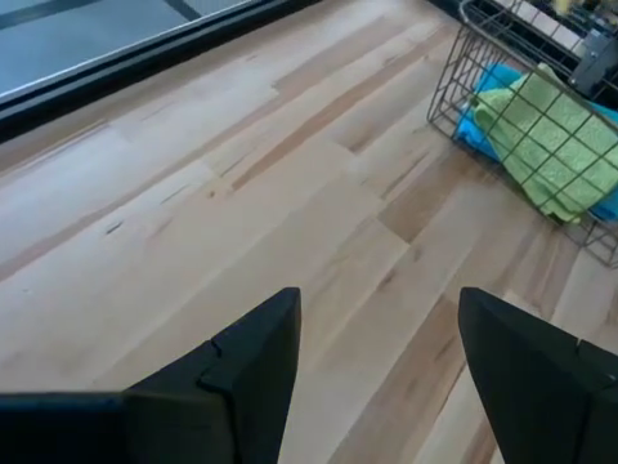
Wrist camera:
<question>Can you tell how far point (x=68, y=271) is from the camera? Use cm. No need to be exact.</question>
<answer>28 centimeters.</answer>
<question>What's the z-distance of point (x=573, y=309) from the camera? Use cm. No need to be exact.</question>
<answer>34 centimeters.</answer>
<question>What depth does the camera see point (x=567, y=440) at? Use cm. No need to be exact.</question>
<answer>6 centimeters.</answer>
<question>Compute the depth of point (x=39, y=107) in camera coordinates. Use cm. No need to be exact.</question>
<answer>33 centimeters.</answer>
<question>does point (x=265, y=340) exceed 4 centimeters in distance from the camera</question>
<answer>Yes.</answer>
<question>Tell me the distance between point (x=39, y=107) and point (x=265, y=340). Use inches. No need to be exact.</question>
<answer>13 inches.</answer>
